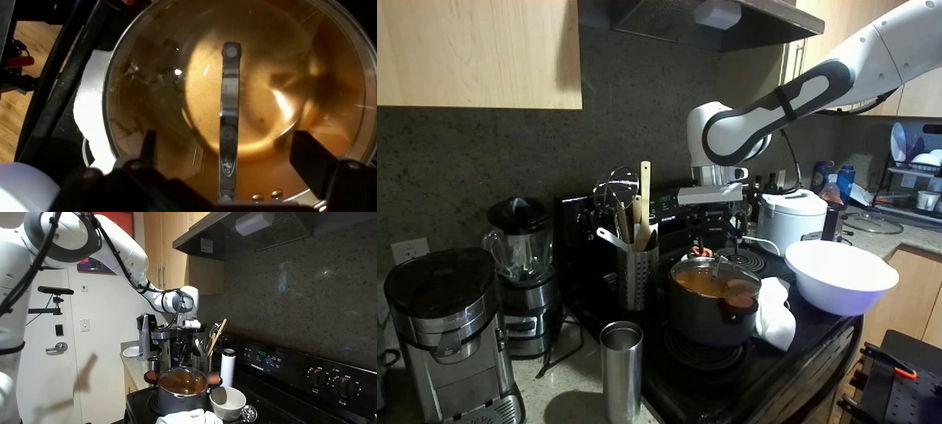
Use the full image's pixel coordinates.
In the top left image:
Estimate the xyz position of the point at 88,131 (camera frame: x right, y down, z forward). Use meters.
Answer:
(-0.135, 0.034, 0.361)

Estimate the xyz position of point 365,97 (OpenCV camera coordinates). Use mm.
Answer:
(132, -6, 211)

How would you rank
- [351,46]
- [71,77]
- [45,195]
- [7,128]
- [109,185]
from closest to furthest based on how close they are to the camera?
[109,185] → [351,46] → [45,195] → [71,77] → [7,128]

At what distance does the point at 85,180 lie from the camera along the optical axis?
4.05 inches

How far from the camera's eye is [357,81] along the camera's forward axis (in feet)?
0.70

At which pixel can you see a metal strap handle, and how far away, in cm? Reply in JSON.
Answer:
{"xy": [229, 106], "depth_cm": 17.5}

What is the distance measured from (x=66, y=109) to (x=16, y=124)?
1.23 metres

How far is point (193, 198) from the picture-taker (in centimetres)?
9.0

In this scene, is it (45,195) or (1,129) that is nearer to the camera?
(45,195)

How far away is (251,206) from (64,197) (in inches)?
2.61

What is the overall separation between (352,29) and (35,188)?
15.08 inches

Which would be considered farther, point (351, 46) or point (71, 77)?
point (71, 77)

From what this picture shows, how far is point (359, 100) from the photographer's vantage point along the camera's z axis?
0.22m

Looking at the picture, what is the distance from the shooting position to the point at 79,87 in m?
0.40

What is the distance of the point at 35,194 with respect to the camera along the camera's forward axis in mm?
332

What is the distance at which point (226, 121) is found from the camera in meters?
0.17

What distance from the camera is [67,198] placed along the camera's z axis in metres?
0.09

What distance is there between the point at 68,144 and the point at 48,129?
0.129 feet
